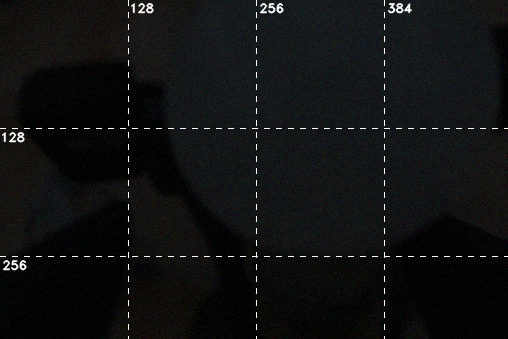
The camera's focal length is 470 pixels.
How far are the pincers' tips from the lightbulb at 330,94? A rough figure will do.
49 millimeters
